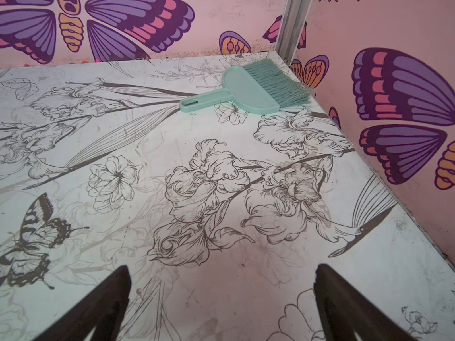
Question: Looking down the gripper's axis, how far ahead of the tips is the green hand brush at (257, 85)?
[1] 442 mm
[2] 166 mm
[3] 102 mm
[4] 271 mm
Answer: [4] 271 mm

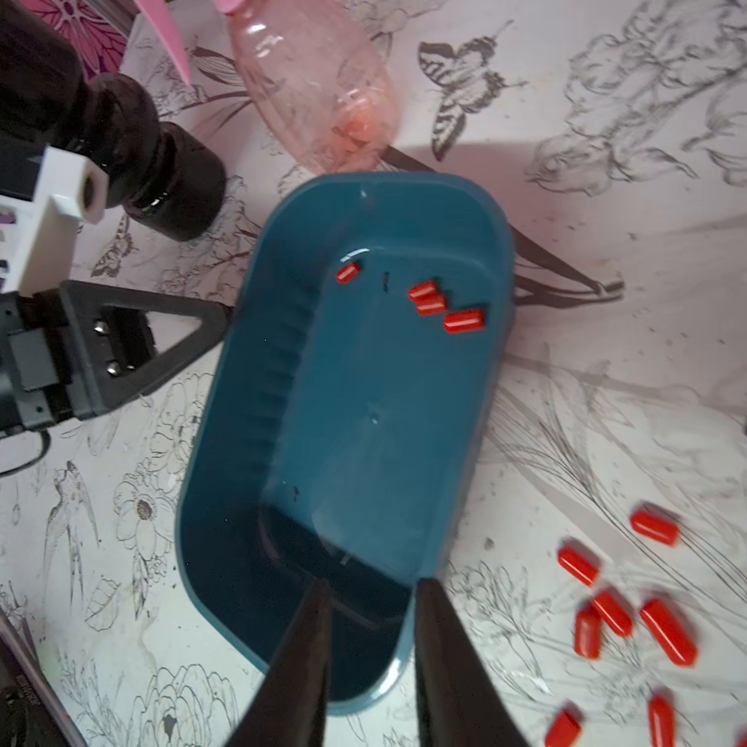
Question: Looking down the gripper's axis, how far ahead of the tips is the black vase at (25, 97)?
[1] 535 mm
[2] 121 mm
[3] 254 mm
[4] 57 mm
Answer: [3] 254 mm

